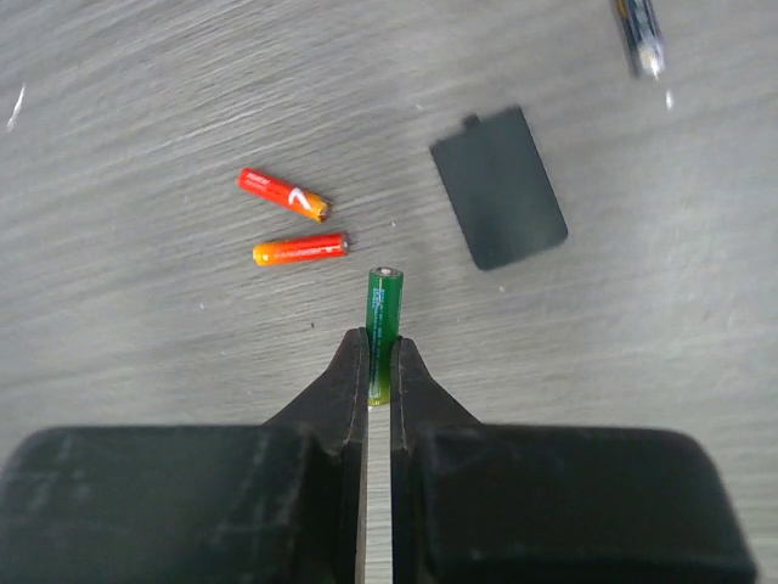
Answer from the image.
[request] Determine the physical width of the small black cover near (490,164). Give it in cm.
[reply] About 3.7 cm
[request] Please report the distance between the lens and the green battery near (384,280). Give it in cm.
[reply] About 13.8 cm
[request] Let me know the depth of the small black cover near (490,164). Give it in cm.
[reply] About 18.5 cm
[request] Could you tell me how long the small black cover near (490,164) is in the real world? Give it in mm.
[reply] About 60 mm
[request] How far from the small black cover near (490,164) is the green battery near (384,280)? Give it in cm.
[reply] About 7.7 cm
